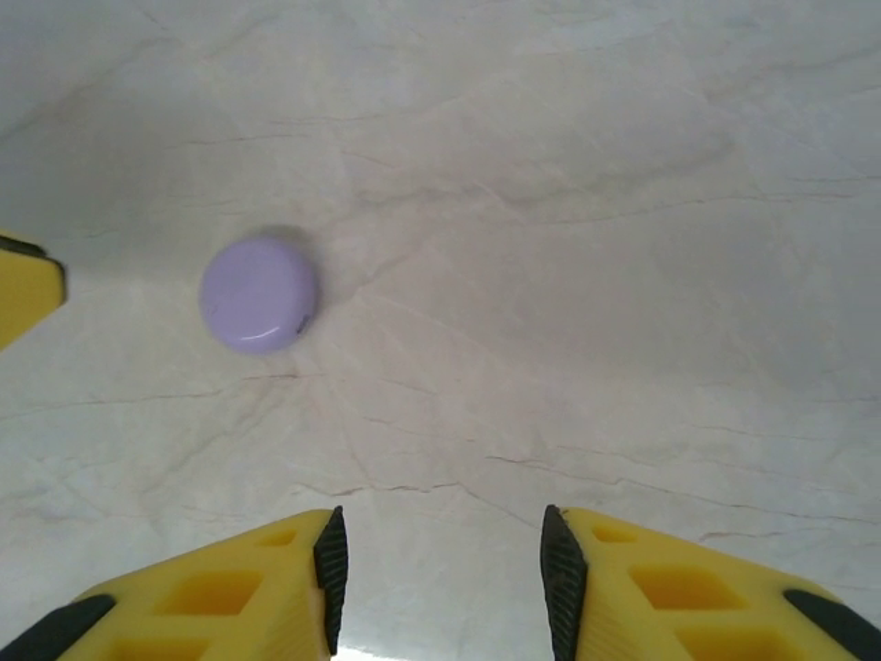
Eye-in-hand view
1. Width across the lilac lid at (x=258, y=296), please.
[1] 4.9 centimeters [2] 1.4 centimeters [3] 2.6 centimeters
[1] 4.9 centimeters
